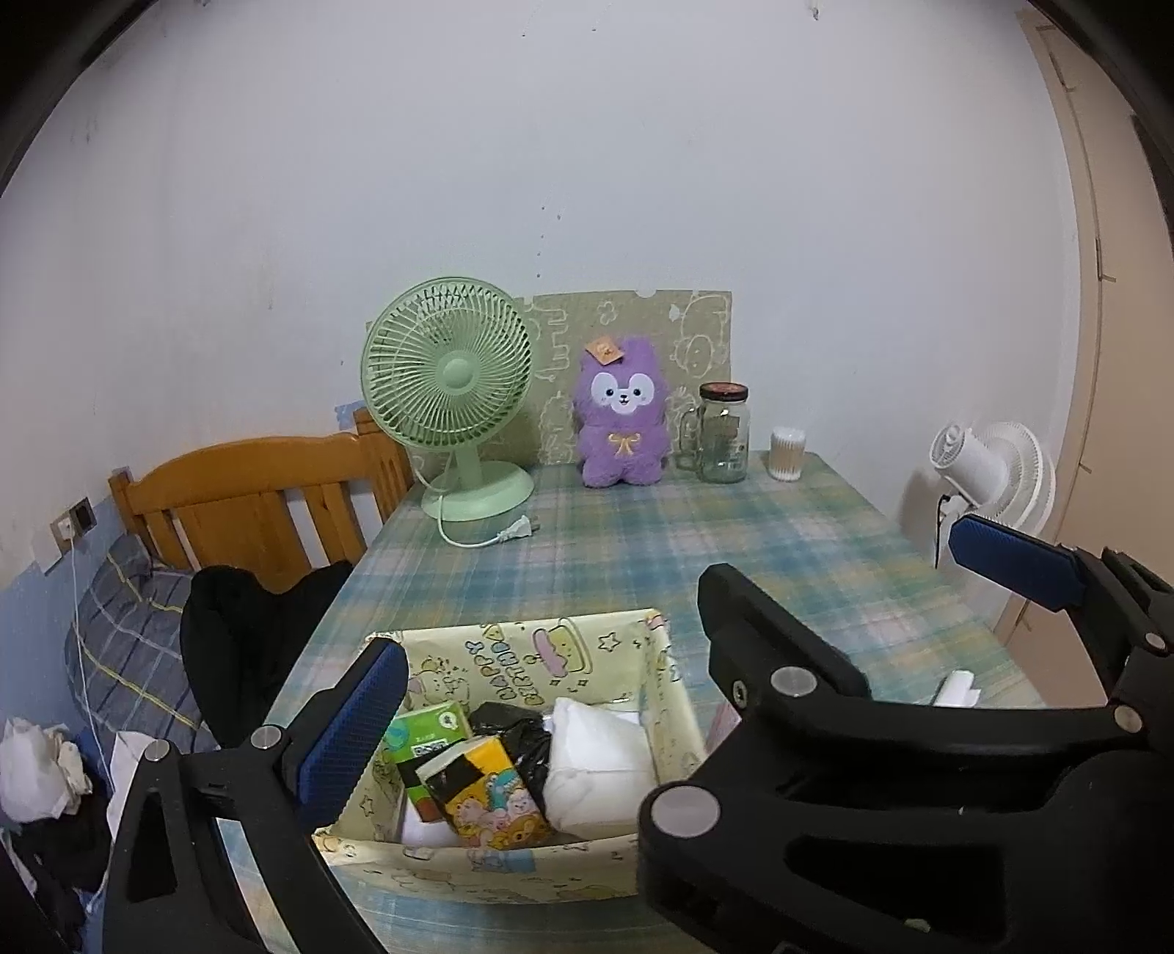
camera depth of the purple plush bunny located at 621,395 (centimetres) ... 63.4
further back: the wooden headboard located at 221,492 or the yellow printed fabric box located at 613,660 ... wooden headboard
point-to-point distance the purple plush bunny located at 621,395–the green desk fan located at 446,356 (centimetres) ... 26.4
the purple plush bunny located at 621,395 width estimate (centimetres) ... 12.7
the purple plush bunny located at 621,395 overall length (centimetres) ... 18.2
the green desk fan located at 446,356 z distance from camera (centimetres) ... 46.9
